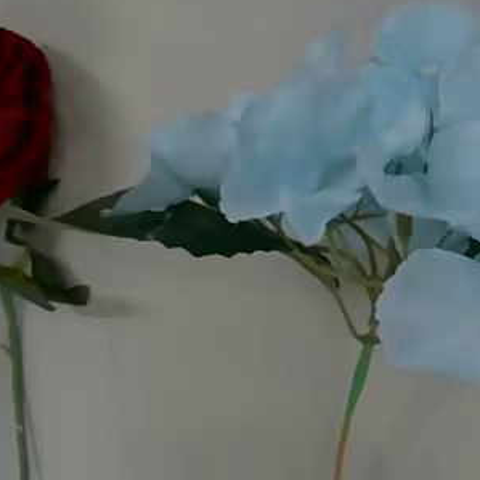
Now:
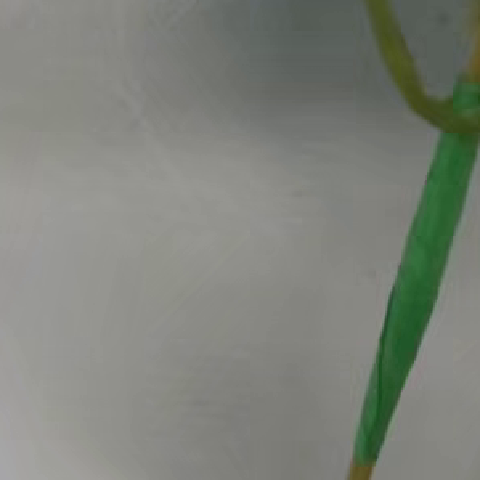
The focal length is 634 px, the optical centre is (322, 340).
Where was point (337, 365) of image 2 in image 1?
[338, 377]
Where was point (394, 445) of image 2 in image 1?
[359, 406]
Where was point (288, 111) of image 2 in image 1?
[319, 287]
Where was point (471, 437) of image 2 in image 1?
[385, 404]
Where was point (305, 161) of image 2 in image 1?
[325, 305]
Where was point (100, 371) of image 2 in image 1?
[237, 372]
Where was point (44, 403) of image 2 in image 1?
[208, 383]
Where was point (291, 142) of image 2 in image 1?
[320, 298]
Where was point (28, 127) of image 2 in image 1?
[205, 270]
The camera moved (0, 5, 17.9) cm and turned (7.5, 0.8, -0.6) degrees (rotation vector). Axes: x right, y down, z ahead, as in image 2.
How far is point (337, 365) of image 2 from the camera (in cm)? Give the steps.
Match in image 1: (338, 377)
Lens distortion: small
Without the rotation = (338, 377) rotated by (-7.5, -0.8, 0.6) degrees = (328, 462)
Disparity in y = 462 - 365 = 97 px
Pixels from centre = 462 - 340 = 122 px
Depth = (focal length * move down - pixels from centre * move ahead) / disparity = (634 * 5 - 122 * 17.9) / 97 = (3170 - 2183.8) / 97 = 986.2 / 97 = 10.2 cm
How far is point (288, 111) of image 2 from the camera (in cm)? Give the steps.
Match in image 1: (319, 287)
Lens distortion: small
Without the rotation = (319, 287) rotated by (-7.5, -0.8, 0.6) degrees = (310, 370)
Disparity in y = 370 - 111 = 259 px
Pixels from centre = 370 - 340 = 30 px
Depth = (focal length * move down - pixels from centre * move ahead) / disparity = (634 * 5 - 30 * 17.9) / 259 = (3170 - 537) / 259 = 2633 / 259 = 10.2 cm
